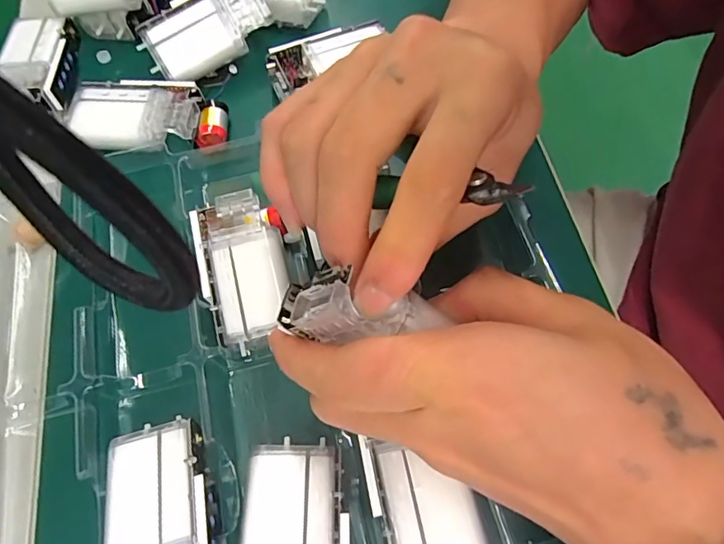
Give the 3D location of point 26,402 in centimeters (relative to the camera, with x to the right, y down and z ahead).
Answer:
(-16.8, 6.5, 24.0)

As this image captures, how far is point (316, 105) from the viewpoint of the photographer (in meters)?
0.161

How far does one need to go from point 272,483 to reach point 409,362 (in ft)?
0.337

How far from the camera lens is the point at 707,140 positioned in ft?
1.003

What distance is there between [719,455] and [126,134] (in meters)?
0.315

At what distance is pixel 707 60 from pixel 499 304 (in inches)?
10.35

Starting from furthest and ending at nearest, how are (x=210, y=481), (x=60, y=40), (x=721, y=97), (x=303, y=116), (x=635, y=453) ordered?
1. (x=60, y=40)
2. (x=721, y=97)
3. (x=210, y=481)
4. (x=303, y=116)
5. (x=635, y=453)

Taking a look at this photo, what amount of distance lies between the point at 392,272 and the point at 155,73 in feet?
0.815

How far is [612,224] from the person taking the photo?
44.2cm

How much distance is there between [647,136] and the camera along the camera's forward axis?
477 mm

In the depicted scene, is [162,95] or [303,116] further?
[162,95]

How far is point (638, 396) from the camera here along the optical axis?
13.4 cm

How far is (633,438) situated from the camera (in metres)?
0.131

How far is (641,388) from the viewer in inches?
5.32

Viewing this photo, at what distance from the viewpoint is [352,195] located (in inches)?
6.00

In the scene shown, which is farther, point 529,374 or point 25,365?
point 25,365

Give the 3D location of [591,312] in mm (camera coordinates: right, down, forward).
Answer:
(71, 13, 154)

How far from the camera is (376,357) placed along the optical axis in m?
0.147

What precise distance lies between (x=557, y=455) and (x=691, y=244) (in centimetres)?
25.7

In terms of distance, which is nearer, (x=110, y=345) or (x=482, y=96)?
(x=482, y=96)

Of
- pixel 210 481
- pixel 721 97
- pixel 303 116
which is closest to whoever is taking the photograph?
pixel 303 116

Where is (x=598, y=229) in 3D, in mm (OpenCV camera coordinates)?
(213, -38, 446)

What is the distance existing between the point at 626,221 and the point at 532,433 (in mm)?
367
